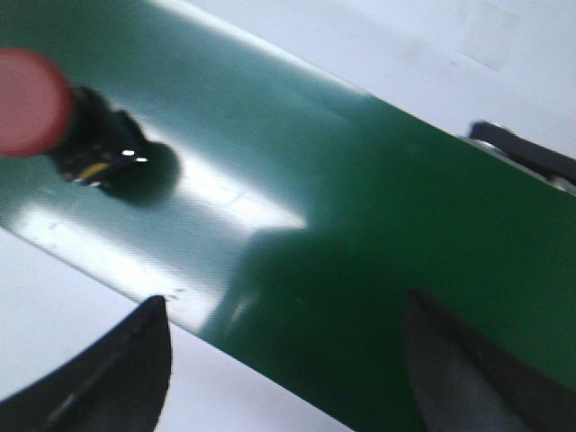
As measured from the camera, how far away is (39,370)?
0.285 metres

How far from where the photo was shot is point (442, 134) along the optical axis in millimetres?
223

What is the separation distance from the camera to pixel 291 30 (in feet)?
0.988

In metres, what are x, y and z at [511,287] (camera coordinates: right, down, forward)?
(0.110, 0.040, 0.217)

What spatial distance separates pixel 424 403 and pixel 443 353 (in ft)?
0.062

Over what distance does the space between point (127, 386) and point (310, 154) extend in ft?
0.514

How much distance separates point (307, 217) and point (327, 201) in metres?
0.013

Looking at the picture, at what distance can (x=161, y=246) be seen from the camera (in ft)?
0.721

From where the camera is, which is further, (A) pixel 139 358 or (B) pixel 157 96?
(B) pixel 157 96

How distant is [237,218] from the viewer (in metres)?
0.221

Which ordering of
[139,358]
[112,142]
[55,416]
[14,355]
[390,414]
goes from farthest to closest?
[14,355] → [390,414] → [112,142] → [139,358] → [55,416]

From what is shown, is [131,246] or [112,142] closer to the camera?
[112,142]

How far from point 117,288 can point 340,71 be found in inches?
7.65

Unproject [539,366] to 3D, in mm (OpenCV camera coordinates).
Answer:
(122, 77, 214)

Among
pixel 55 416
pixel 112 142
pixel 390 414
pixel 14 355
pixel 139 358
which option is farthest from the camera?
pixel 14 355

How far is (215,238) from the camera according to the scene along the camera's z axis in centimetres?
22.0

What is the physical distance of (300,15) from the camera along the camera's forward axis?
0.302 m

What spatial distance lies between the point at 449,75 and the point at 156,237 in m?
0.217

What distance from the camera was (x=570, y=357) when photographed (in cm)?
21.5

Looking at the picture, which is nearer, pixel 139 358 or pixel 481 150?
pixel 139 358

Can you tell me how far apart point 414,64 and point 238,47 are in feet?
0.437

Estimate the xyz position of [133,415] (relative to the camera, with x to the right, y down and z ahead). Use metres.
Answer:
(-0.030, 0.042, 0.089)

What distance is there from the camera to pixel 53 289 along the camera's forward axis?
0.290 m
